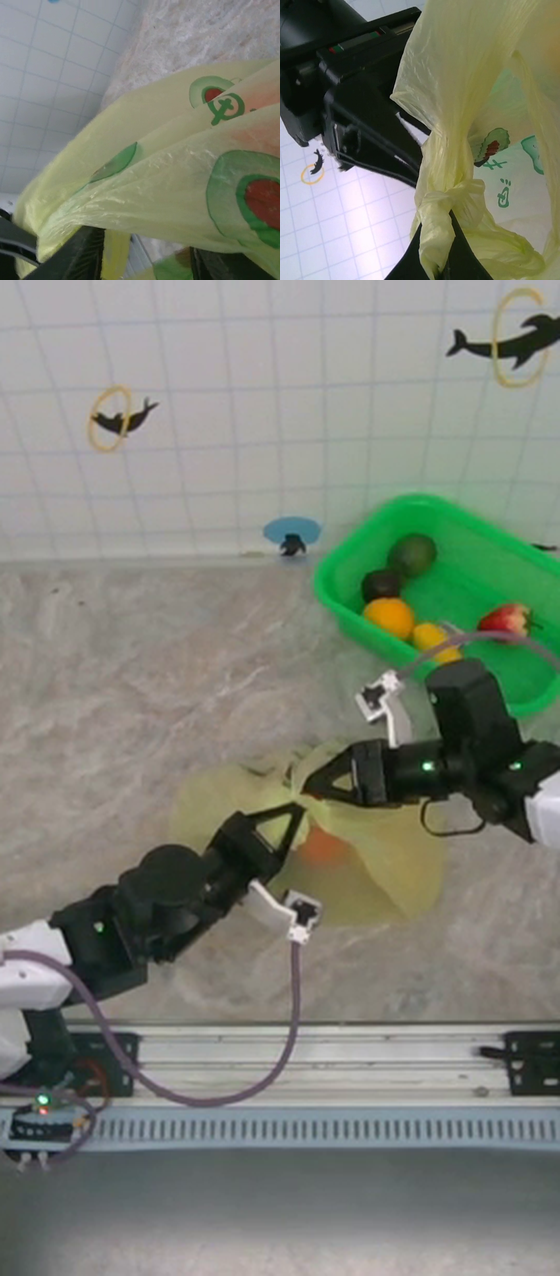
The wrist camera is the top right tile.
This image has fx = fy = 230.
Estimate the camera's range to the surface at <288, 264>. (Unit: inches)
26.6 in

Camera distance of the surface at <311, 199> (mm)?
719 mm

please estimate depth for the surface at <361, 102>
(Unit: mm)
104 mm

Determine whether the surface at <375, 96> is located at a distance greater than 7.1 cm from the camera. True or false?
true

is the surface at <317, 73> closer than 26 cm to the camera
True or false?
true

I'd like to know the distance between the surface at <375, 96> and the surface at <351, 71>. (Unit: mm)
16 mm

